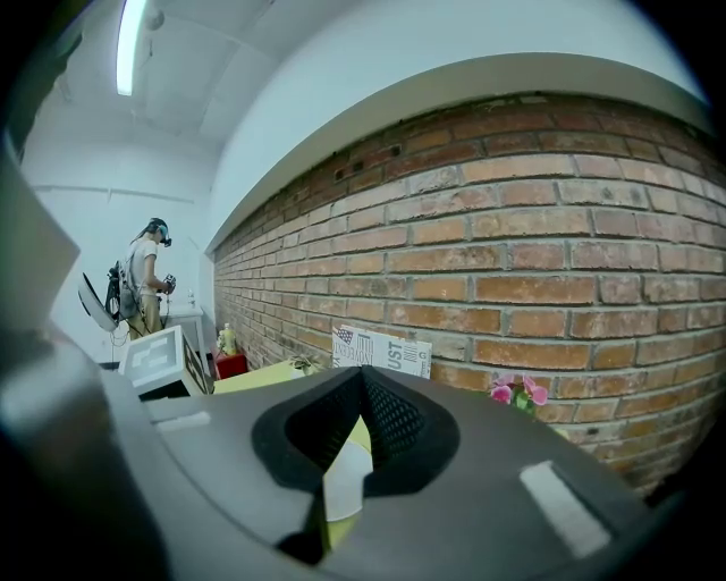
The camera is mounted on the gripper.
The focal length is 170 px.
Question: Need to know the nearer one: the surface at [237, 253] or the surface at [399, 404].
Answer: surface at [399, 404]

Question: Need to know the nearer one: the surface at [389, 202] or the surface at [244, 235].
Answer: surface at [389, 202]

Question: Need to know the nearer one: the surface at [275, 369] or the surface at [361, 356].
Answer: surface at [361, 356]

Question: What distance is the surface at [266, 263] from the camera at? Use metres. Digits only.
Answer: 0.770

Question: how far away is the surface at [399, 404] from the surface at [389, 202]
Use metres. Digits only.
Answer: 0.407

